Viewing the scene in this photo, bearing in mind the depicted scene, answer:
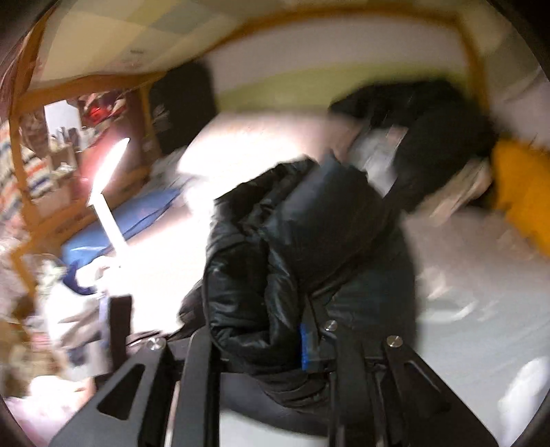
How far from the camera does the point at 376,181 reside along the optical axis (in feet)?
1.981

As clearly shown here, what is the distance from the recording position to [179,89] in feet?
3.072

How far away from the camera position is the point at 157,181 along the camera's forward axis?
3.685 ft

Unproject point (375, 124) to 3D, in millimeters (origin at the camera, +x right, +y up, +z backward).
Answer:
(383, 402, -648)

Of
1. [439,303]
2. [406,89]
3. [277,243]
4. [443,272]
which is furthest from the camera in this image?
[406,89]

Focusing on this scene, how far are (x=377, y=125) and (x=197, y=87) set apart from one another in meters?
0.953

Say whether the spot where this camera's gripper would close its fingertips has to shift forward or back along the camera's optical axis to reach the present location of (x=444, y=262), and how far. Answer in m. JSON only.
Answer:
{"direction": "forward", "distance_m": 0.183}

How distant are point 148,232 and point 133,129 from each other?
830mm

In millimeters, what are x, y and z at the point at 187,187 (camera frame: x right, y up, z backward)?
(-385, 200, -877)

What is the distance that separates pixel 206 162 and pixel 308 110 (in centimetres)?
54.0

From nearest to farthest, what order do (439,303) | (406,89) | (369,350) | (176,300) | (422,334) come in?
(369,350)
(422,334)
(439,303)
(176,300)
(406,89)

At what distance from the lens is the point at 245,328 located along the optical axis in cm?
7.9

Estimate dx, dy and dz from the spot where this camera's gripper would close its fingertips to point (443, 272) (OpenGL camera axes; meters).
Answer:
(0.317, -0.039, -0.164)

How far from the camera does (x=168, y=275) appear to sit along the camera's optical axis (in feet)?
1.616

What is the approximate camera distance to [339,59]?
70.3 cm

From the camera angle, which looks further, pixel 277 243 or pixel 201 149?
pixel 201 149

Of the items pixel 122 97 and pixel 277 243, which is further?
pixel 122 97

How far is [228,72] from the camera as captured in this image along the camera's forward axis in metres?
0.890

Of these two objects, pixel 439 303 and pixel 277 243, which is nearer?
pixel 277 243

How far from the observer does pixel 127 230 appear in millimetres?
781

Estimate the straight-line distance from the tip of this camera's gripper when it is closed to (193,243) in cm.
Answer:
56.4

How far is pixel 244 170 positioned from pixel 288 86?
21.26 inches

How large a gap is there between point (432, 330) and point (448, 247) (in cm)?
23.2

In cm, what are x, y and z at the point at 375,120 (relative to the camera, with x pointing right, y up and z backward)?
(38.1, 41.6, -63.6)

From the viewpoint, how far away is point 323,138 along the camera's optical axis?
62.8 cm

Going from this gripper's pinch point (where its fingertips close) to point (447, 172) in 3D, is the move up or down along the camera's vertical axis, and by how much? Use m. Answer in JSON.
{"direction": "up", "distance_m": 0.205}

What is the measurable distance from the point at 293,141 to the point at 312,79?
0.482 metres
